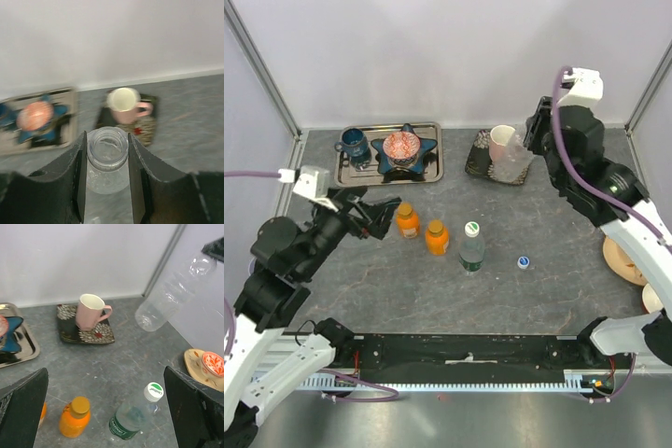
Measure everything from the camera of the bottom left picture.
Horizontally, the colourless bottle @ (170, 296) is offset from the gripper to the right.
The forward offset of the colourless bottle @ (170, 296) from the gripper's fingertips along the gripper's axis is 24 centimetres.
